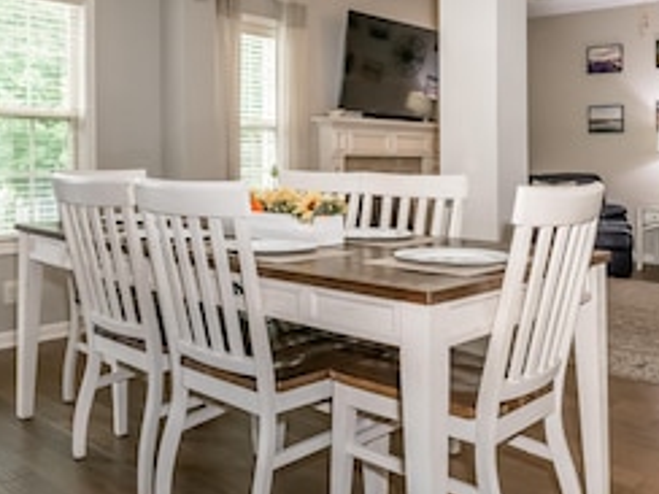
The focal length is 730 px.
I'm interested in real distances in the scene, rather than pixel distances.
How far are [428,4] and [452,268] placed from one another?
5.60 metres

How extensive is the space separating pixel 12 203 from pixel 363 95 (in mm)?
2978

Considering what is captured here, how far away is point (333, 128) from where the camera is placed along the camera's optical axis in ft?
18.3

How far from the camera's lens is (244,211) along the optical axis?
173 centimetres

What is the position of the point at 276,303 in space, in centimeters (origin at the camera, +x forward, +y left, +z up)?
(192, 15, -14)

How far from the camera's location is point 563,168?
8371mm

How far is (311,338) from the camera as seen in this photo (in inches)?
92.0

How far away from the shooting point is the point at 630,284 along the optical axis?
6347mm

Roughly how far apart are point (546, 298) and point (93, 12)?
349 centimetres

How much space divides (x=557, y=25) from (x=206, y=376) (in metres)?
7.32

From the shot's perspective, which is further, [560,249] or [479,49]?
[479,49]

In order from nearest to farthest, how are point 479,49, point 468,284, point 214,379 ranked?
point 468,284, point 214,379, point 479,49

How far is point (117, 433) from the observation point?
280 centimetres

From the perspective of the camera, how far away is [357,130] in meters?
5.75

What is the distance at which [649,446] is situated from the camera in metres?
2.89

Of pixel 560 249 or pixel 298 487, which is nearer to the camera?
pixel 560 249

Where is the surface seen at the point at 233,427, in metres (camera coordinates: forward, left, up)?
(2.96, 0.40, -0.71)

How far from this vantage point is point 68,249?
2.47 metres

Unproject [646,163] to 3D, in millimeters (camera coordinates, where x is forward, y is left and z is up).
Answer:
(7713, -3203, 901)

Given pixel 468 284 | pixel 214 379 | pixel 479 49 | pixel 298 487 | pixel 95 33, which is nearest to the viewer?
pixel 468 284

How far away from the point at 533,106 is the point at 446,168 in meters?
5.60

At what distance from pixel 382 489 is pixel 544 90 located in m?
6.84

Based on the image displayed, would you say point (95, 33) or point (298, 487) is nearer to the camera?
point (298, 487)
